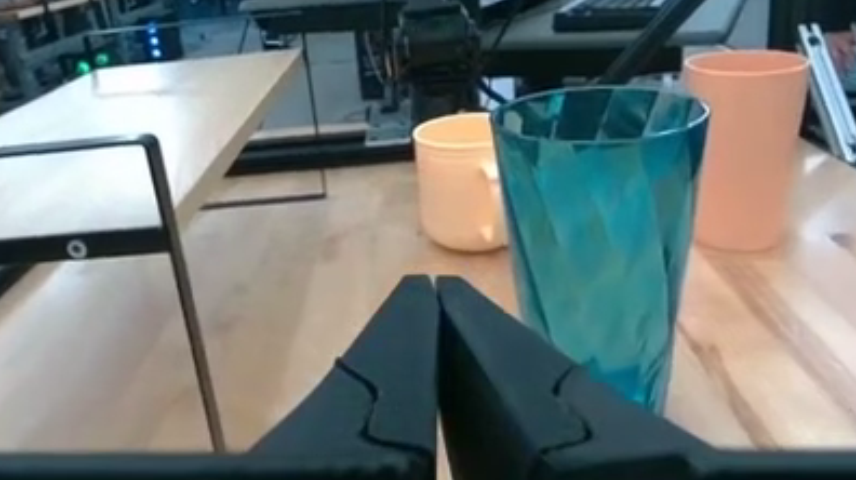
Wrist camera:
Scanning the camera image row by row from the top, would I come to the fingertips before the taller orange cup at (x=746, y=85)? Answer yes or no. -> No.
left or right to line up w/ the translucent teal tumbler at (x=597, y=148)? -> Right.
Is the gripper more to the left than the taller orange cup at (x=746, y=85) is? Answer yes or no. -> Yes.
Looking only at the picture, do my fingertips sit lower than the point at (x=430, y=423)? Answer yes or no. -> No.
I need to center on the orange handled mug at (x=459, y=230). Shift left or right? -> Right.
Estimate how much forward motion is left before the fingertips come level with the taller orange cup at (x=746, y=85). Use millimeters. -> 346 mm.
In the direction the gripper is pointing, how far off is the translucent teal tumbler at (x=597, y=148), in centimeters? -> 15.4 cm.
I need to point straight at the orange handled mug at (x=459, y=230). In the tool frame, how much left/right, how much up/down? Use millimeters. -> Right 54 mm, down 151 mm.
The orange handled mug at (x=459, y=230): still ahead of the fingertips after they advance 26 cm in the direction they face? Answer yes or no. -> Yes.
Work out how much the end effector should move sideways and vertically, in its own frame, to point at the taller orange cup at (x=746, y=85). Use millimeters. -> Right 229 mm, down 33 mm.
